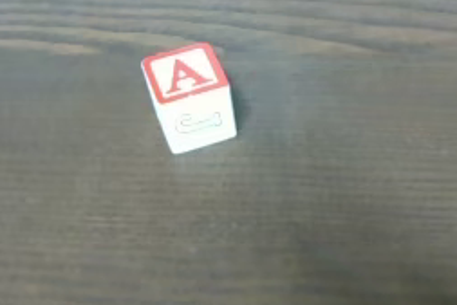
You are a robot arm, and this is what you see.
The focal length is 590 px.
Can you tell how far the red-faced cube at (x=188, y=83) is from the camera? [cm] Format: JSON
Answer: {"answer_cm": 23.5}
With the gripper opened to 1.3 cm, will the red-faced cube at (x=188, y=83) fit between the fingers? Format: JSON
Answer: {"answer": false}
